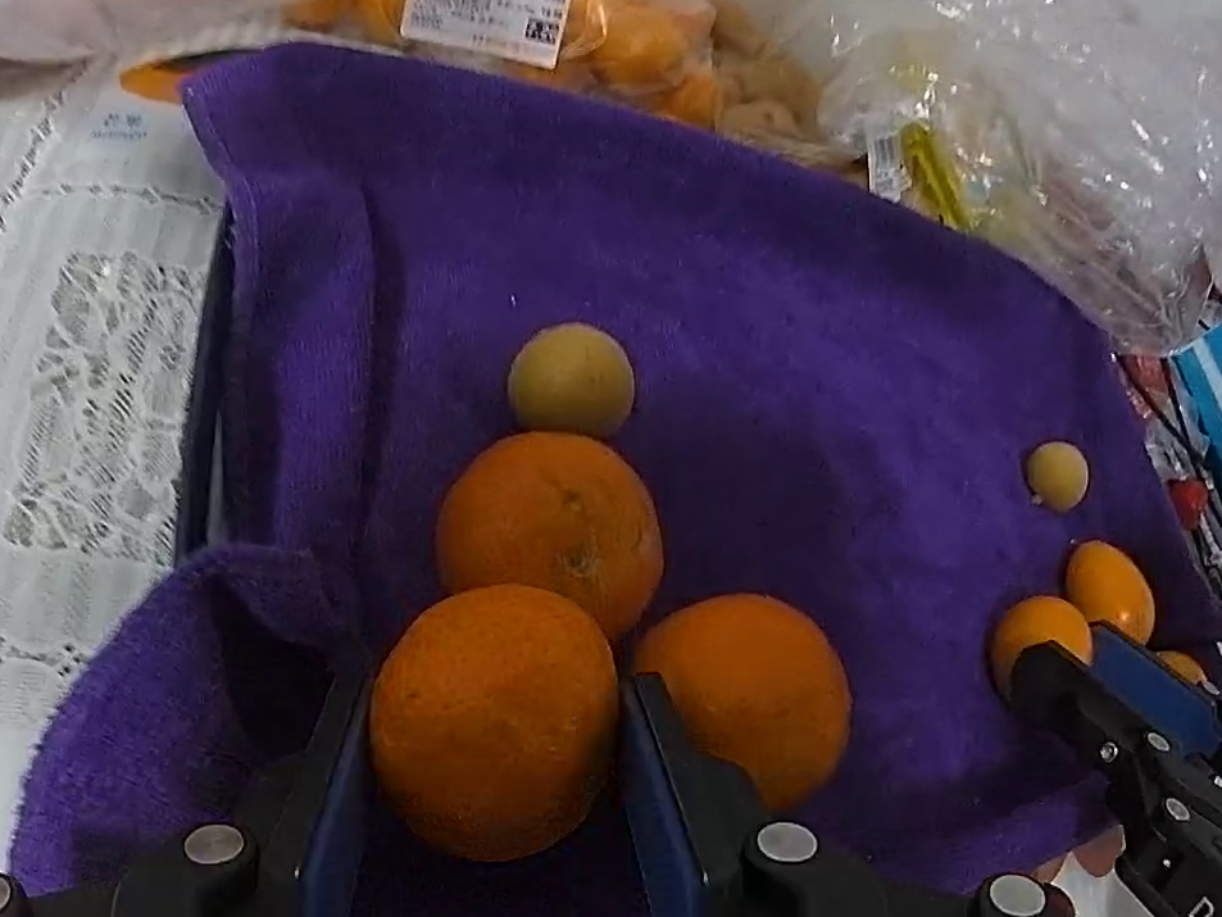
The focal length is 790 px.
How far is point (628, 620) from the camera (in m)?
0.14
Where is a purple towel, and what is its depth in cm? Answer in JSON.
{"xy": [848, 376], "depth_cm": 22.9}
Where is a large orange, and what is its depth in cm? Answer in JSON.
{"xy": [493, 712], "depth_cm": 10.1}
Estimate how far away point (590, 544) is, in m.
0.13
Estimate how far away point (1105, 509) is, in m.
0.24
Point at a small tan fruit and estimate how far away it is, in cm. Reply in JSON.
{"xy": [571, 382], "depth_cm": 16.2}
